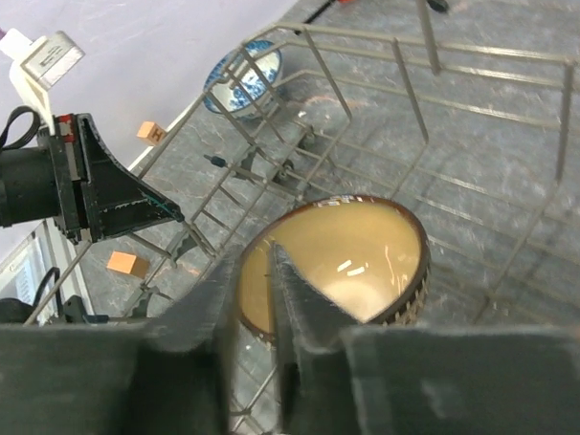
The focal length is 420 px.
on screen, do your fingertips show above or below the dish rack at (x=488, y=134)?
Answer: Below
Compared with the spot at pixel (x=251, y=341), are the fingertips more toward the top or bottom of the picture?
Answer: Top
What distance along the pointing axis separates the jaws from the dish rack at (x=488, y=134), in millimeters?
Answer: 216 mm
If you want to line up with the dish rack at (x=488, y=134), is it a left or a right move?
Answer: Right
